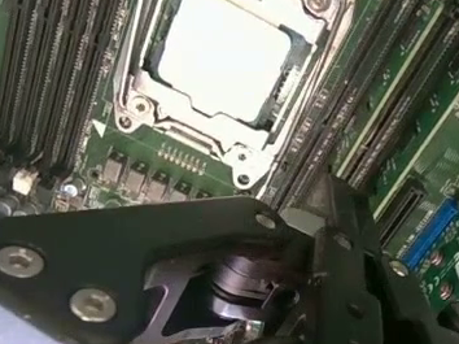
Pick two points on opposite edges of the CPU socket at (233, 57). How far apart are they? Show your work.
Actual span ≈ 7.8 cm
Edge pixels: (126, 31), (322, 80)
Span in the image = √((322 − 126)² + (80 − 31)²) = 202 px
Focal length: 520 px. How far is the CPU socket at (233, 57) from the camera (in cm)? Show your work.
Depth = focal length × actual span ÷ span in the image = 520 × 7.8 ÷ 202 = 20.1 cm
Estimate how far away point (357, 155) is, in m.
0.217
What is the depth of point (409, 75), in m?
0.198
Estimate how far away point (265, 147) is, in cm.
21.8
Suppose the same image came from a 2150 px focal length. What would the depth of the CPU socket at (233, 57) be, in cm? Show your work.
Depth = focal length × actual span ÷ span in the image = 2150 × 7.8 ÷ 202 = 83.0 cm
